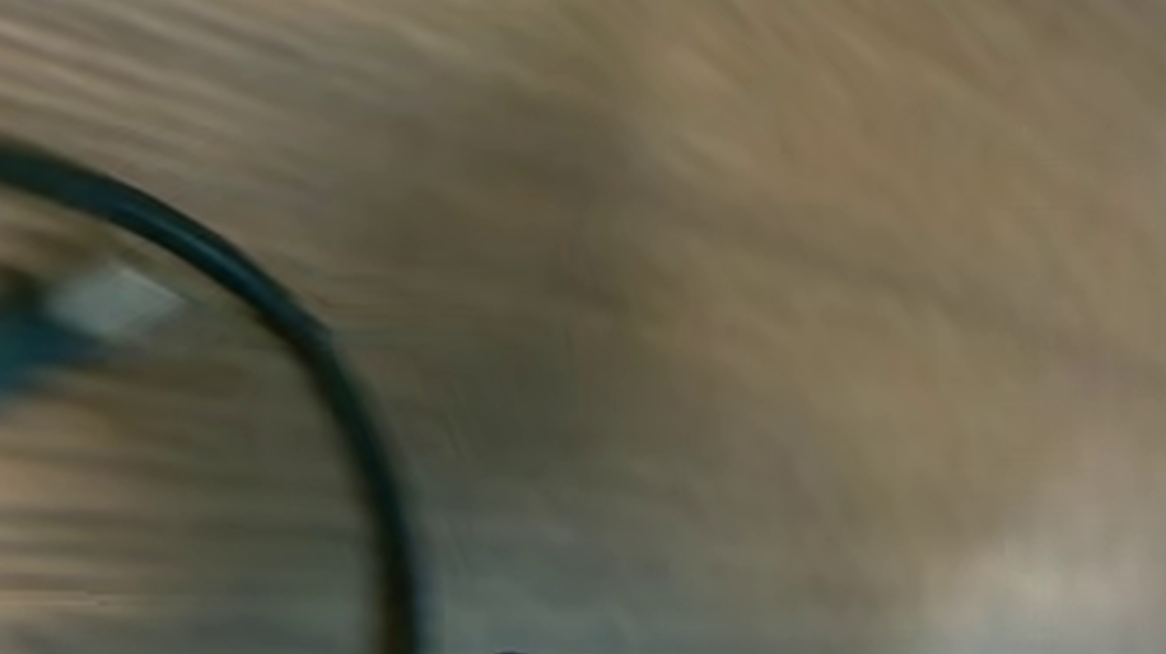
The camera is 10.5 cm above the table.
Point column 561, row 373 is 0.0 cm above the table.
